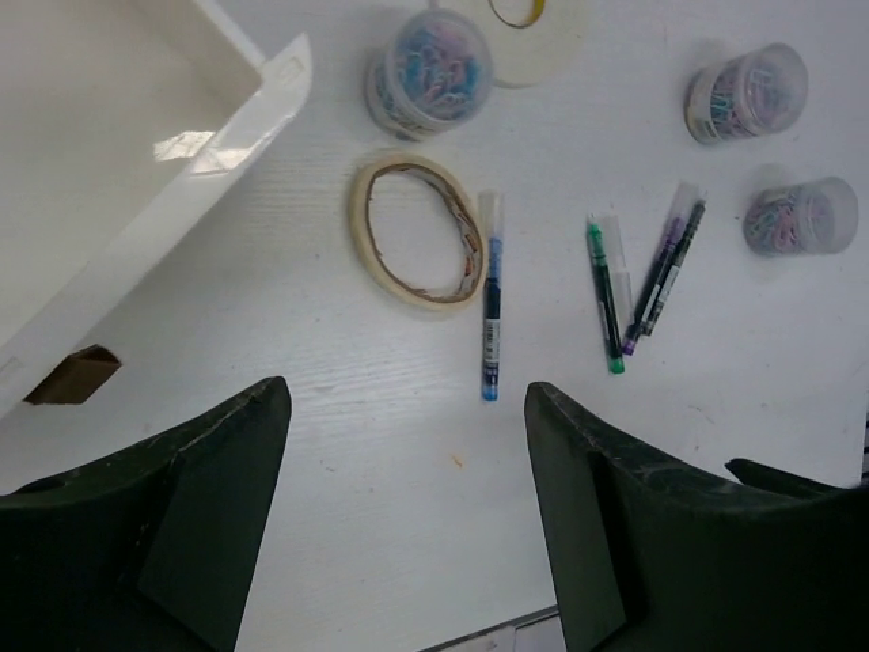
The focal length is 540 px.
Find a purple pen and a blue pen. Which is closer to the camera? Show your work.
Purple pen: at (686, 196), depth ≈ 41.5 cm
Blue pen: at (490, 200), depth ≈ 35.3 cm
Compare the depths: 35.3 < 41.5
Closer: blue pen
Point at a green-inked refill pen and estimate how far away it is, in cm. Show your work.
Location: (595, 238)
Opposite edges: (592, 219), (617, 373)
Apparent size = √((617 − 592)² + (373 − 219)²) = 156 px
Physical size ≈ 11.9 cm
Depth = focal length × physical size / apparent size = 540 × 11.9 / 156 = 41.2 cm
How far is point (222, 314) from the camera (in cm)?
30.9
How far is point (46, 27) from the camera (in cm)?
19.4
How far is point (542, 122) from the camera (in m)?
0.363
